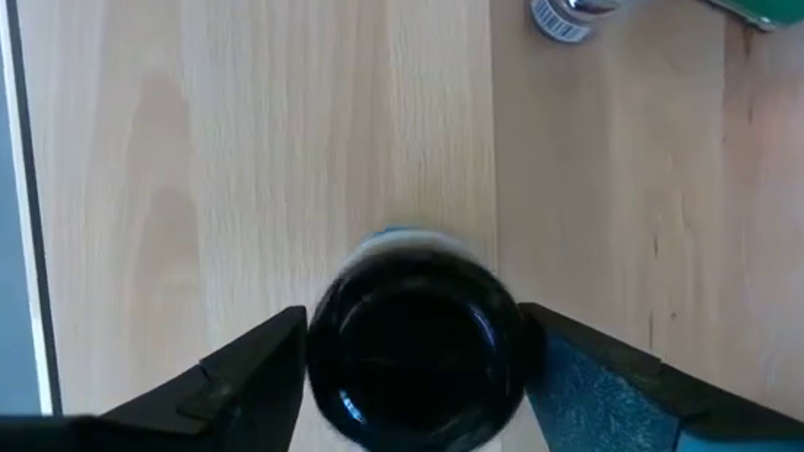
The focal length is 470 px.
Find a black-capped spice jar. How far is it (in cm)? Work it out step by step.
Pixel: (422, 356)
Edges: (330, 285), (505, 423)
Apparent size = sqrt((505 - 330)^2 + (423 - 285)^2) = 223 px
Actual size ≈ 4.4 cm
Depth = focal length * actual size / apparent size = 470 * 4.4 / 223 = 9.3 cm
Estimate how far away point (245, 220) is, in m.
0.196
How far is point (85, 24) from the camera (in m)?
0.193
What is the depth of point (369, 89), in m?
0.187
